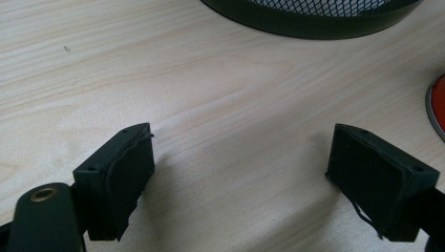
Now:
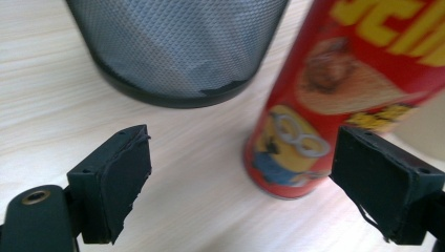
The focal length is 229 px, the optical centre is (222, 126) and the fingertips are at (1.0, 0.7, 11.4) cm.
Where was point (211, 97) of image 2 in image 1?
[367, 19]
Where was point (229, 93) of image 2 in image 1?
[392, 16]
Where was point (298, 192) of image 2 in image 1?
out of view
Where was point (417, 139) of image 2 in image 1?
out of view
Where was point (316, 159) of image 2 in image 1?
out of view
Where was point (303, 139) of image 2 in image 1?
out of view
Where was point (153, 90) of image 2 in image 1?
[281, 7]
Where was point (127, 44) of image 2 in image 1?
out of view
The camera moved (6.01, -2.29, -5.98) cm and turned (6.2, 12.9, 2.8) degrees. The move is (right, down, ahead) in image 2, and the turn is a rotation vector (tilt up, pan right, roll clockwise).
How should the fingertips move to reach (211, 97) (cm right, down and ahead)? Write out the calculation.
Match in image 1: (367, 19)
Lens distortion: small
Without the rotation = (367, 19) rotated by (-6.2, -12.9, -2.8) degrees = (295, 52)
Disparity in x = 295 - 211 = 84 px
Pixels from centre = 295 - 222 = 73 px
Depth = (focal length · move right - pixels from centre · move ahead) / disparity = (229 · 6.01 - 73 · (-5.98)) / 84 = (1376.29 - (-436.54)) / 84 = 1812.83 / 84 = 21.6 cm
Right of the camera = (x - centre x) · depth / focal length = (211 - 222) · 21.6 / 229 = -1.0 cm
Down from the camera = (y - centre y) · depth / focal length = (97 - 126) · 21.6 / 229 = -2.7 cm
From the fingertips = (right, down, depth) - fingertips = (-1.0, -2.7, 21.6) - (1.0, 0.7, 11.4) = (-2.0, -3.4, 10.2) cm
Would closing now pinch that exact spot? no
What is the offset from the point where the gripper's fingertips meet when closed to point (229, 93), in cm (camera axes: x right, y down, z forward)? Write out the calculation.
Match in image 1: (392, 16)
Lens distortion: small
Without the rotation = (392, 16) rotated by (-6.2, -12.9, -2.8) degrees = (314, 50)
Disparity in x = 314 - 229 = 85 px
Pixels from centre = 314 - 222 = 92 px
Depth = (focal length · move right - pixels from centre · move ahead) / disparity = (229 · 6.01 - 92 · (-5.98)) / 85 = (1376.29 - (-550.16)) / 85 = 1926.45 / 85 = 22.7 cm
Right of the camera = (x - centre x) · depth / focal length = (229 - 222) · 22.7 / 229 = 0.7 cm
Down from the camera = (y - centre y) · depth / focal length = (93 - 126) · 22.7 / 229 = -3.3 cm
From the fingertips = (right, down, depth) - fingertips = (0.7, -3.3, 22.7) - (1.0, 0.7, 11.4) = (-0.3, -4.0, 11.3) cm
Would closing now pinch that exact spot? no
